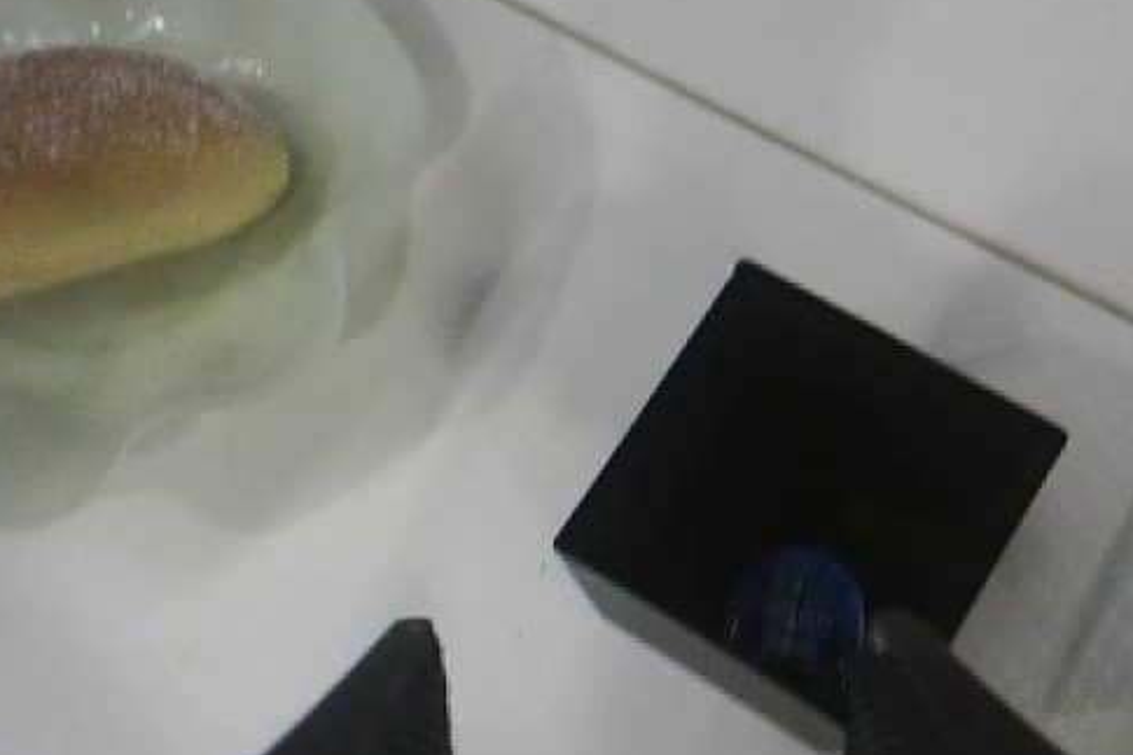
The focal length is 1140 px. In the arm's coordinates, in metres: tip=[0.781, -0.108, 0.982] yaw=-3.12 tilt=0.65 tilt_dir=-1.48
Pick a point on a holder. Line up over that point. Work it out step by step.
Holder: at (814, 478)
Going straight down, the gripper lands at: (667, 657)
Error right in the image ≈ 0.030 m
Error up in the image ≈ 0.032 m
Image right, in the arm's axes = (cos(yaw), sin(yaw)) = (cos(-3.12), sin(-3.12)) = (-1.000, -0.022)
Image up, in the arm's axes = (-sin(yaw), cos(yaw)) = (0.022, -1.000)
Move = error right × image right + error up × image up = 0.030 × (-1.000, -0.022) + 0.032 × (0.022, -1.000) = (-0.029, -0.033) m
Goal = tip + move = (0.781, -0.108) + (-0.029, -0.033) = (0.752, -0.141) m
Length of the move = √((-0.029)² + (-0.033)²) = 0.044 m
Lined up already (within 0.02 m)? 0.044 ≥ 0.02, so no
